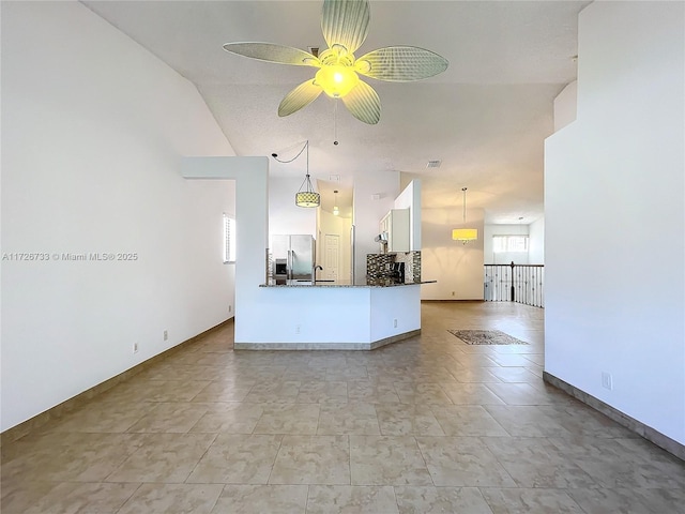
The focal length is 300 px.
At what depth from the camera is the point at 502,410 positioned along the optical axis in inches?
99.3

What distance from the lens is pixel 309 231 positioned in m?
7.39

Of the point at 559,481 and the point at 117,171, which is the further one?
the point at 117,171

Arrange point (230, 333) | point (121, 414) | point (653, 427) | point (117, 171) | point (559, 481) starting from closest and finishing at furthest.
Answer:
point (559, 481) < point (653, 427) < point (121, 414) < point (117, 171) < point (230, 333)

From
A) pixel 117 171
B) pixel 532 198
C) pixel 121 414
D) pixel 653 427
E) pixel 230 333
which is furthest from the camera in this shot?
pixel 532 198

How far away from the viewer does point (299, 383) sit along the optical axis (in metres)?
3.07

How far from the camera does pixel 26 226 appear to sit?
86.0 inches

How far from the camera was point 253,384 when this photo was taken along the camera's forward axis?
120 inches

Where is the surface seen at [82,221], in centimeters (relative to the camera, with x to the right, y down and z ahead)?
(-230, -32, 266)

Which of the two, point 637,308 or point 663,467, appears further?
point 637,308

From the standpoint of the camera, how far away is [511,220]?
11688mm

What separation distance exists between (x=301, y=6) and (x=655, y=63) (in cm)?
285

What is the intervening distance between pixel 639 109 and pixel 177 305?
205 inches

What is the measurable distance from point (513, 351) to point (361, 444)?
3171 millimetres

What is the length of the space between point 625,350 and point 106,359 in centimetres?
451

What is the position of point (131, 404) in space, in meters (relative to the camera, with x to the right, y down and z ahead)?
(-1.86, 1.29, 2.63)

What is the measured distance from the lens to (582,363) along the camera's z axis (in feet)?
8.80

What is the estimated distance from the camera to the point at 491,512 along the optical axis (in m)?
1.48

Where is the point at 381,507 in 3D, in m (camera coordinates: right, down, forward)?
(0.20, 1.26, 1.51)

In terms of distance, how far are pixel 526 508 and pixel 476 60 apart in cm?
419

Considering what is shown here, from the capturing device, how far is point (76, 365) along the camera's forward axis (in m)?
2.59

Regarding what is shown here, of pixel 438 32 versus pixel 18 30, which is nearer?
pixel 18 30

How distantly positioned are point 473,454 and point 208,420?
6.40 feet
